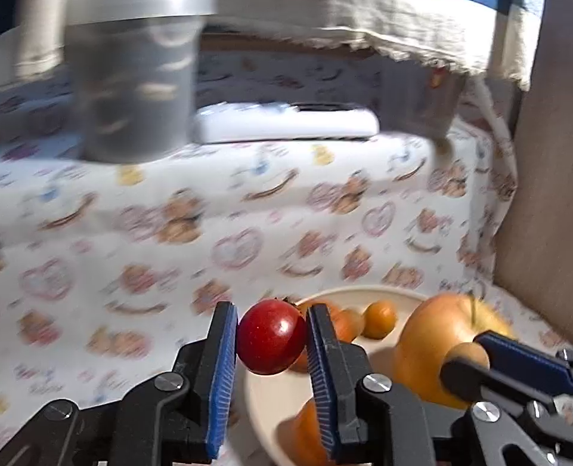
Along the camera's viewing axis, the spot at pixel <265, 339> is 0.12 metres out.
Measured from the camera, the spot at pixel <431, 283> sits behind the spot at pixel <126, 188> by 0.16 metres.
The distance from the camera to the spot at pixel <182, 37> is 0.18 metres.
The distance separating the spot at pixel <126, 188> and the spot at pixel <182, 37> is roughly 0.09 metres.
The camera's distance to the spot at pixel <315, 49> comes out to 0.38 metres.
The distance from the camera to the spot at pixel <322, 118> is 0.26 metres.
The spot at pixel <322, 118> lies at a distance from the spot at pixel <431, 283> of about 0.21 metres.
